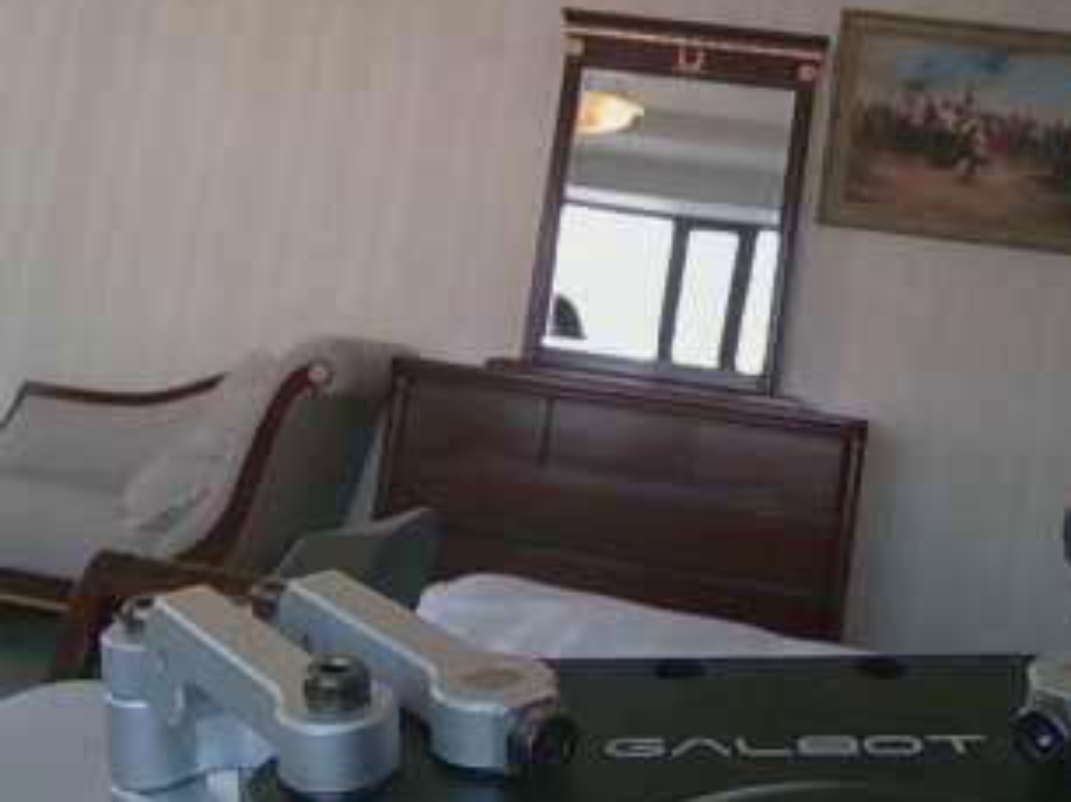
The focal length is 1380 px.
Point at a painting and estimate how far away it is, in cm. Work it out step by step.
Pixel: (971, 131)
Endpoints: (965, 240), (989, 24)
Apparent size = √((989 − 965)² + (240 − 24)²) = 217 px
Physical size ≈ 59.7 cm
Distance from the camera = focal length × physical size / apparent size = 1380 × 59.7 / 217 = 379.7 cm
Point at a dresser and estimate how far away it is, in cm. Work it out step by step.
Pixel: (638, 492)
Endpoints: (382, 461), (850, 525)
Apparent size = √((850 − 382)² + (525 − 461)²) = 472 px
Physical size ≈ 112.1 cm
Distance from the camera = focal length × physical size / apparent size = 1380 × 112.1 / 472 = 327.8 cm
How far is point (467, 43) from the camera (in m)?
3.906
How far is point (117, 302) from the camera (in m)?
3.896
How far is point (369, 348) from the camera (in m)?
3.275
